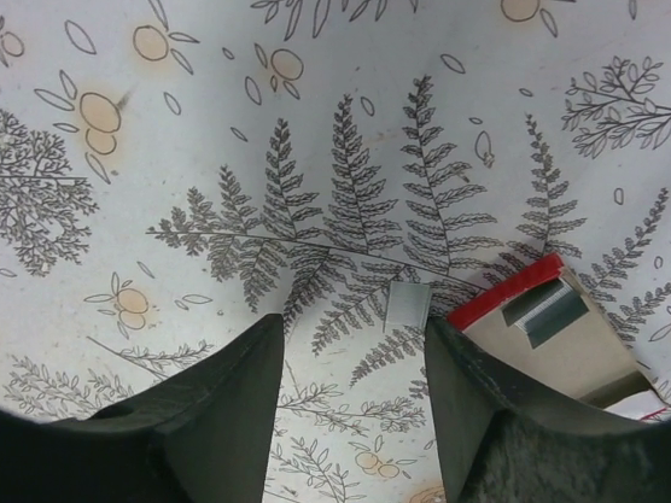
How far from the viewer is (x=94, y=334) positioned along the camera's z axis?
164 millimetres

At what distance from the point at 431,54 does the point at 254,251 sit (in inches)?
2.88

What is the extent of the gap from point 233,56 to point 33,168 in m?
0.068

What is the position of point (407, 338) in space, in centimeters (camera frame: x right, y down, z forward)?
(2.3, 2.8, 15.3)

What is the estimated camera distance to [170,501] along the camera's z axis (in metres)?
0.062

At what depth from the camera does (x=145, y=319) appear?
0.522ft

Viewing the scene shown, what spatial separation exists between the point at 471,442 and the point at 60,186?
5.10 inches

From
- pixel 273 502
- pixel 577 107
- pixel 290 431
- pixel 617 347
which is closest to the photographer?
pixel 577 107

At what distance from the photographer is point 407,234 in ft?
0.446

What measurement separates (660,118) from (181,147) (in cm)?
12.4

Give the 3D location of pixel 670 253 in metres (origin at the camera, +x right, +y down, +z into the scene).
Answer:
(0.096, 0.001, 0.130)

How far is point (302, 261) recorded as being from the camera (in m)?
0.143

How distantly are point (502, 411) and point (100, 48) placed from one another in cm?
12.3

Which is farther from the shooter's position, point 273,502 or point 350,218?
point 273,502

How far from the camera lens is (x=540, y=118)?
118 millimetres

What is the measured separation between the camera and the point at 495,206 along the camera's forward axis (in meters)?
0.129

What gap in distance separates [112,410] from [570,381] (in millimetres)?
136

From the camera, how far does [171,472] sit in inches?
2.36

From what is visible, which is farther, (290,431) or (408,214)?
(290,431)

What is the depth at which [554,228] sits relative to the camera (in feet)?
0.428

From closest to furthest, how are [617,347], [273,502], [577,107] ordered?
1. [577,107]
2. [617,347]
3. [273,502]

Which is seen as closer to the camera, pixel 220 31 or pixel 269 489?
pixel 220 31

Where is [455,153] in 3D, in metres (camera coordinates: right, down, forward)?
(0.032, -0.026, 0.124)
